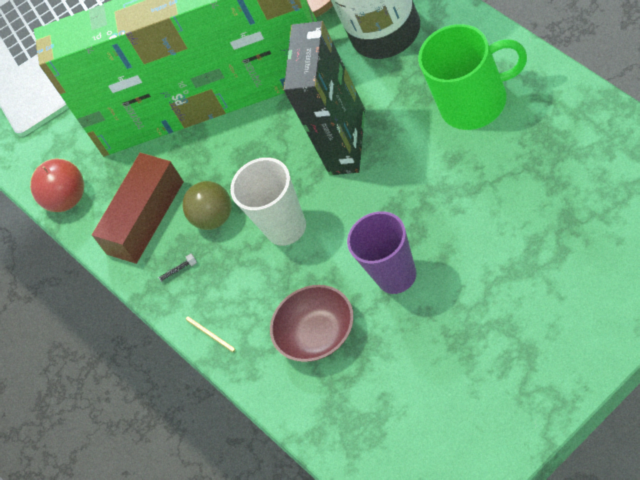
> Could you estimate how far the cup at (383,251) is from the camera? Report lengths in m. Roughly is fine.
2.1 meters.
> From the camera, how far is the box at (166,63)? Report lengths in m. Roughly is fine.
2.2 meters.
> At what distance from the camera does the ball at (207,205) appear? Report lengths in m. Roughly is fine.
2.2 meters.
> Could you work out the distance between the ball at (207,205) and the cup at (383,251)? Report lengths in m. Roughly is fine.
0.2 meters.
